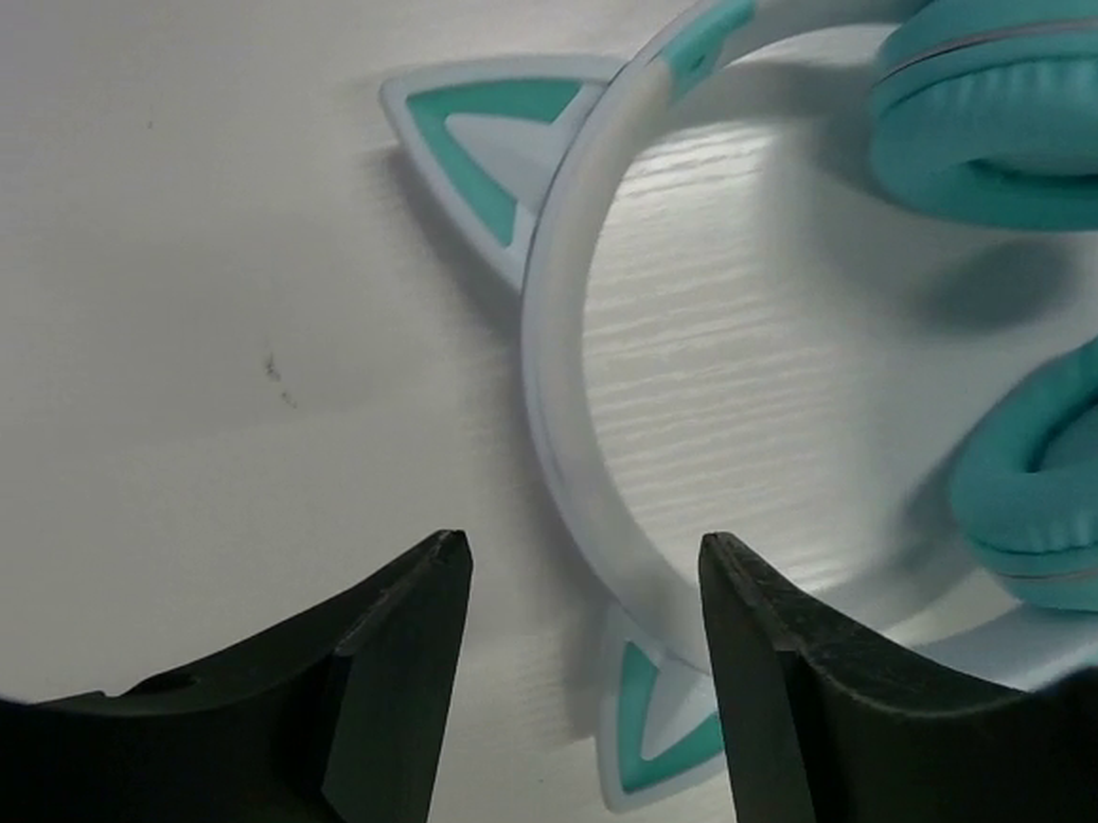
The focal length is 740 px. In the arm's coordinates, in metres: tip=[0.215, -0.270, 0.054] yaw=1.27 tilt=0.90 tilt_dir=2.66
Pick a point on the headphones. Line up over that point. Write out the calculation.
Headphones: pixel (1030, 114)
Going straight down, the gripper lands at: (564, 534)
Offset right in the image: about 0.082 m
Offset up in the image: about 0.082 m
Image right, in the arm's axes = (cos(yaw), sin(yaw)) = (cos(1.27), sin(1.27)) = (0.296, 0.955)
Image up, in the arm's axes = (-sin(yaw), cos(yaw)) = (-0.955, 0.296)
Move = offset right * image right + offset up * image up = 0.082 * (0.296, 0.955) + 0.082 * (-0.955, 0.296) = (-0.054, 0.103) m
Goal = tip + move = (0.215, -0.270) + (-0.054, 0.103) = (0.161, -0.167) m
Length of the move = sqrt((-0.054)^2 + 0.103^2) = 0.116 m
Lined up before moving (within 0.02 m)? 0.116 >= 0.02, so no
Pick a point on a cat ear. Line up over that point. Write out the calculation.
Cat ear: pixel (487, 127)
Going straight down, the gripper lands at: (564, 534)
Offset right in the image: about -0.017 m
Offset up in the image: about 0.088 m
Image right, in the arm's axes = (cos(yaw), sin(yaw)) = (cos(1.27), sin(1.27)) = (0.296, 0.955)
Image up, in the arm's axes = (-sin(yaw), cos(yaw)) = (-0.955, 0.296)
Move = offset right * image right + offset up * image up = -0.017 * (0.296, 0.955) + 0.088 * (-0.955, 0.296) = (-0.089, 0.010) m
Goal = tip + move = (0.215, -0.270) + (-0.089, 0.010) = (0.126, -0.260) m
Length of the move = sqrt((-0.089)^2 + 0.010^2) = 0.090 m
Lined up before moving (within 0.02 m)? 0.090 >= 0.02, so no
